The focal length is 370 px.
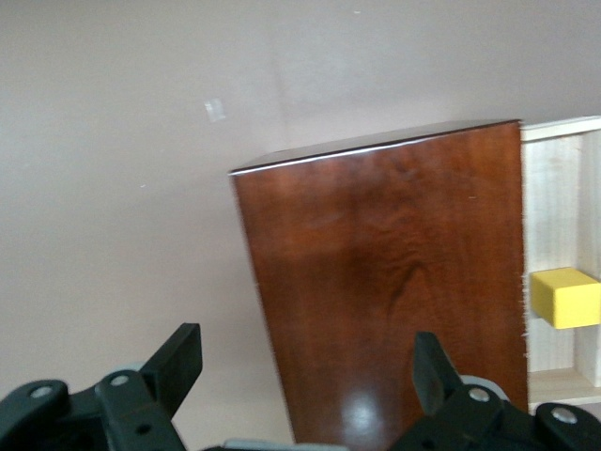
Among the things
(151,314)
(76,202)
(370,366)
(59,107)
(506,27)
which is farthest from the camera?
(151,314)

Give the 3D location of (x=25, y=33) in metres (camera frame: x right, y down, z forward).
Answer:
(-0.389, -0.275, 0.508)

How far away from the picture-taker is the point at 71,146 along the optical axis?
0.545 meters

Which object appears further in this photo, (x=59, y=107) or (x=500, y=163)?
(x=59, y=107)

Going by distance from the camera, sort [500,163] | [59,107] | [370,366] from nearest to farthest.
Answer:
[500,163] → [370,366] → [59,107]

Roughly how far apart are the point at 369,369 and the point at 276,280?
13.6 centimetres

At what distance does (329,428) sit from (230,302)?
0.267 m

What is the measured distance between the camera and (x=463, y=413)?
0.291 feet

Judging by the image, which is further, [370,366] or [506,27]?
[506,27]

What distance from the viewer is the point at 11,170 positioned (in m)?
0.563

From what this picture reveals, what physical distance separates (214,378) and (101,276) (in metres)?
0.259

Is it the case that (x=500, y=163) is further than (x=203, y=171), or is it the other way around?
(x=203, y=171)

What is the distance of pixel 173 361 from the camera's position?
0.408 ft

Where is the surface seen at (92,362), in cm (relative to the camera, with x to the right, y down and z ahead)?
(-38.0, 23.9, 64.9)

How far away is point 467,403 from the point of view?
93 mm

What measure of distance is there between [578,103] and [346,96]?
311 millimetres

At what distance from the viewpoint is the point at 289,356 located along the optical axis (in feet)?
1.243

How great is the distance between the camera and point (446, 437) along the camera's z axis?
0.081 metres

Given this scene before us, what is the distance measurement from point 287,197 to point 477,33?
35.8 cm

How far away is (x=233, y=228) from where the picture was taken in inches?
22.21

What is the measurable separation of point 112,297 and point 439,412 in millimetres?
635

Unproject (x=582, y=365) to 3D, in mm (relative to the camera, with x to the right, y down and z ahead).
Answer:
(353, 171, 456)

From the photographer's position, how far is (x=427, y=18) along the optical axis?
0.469 meters
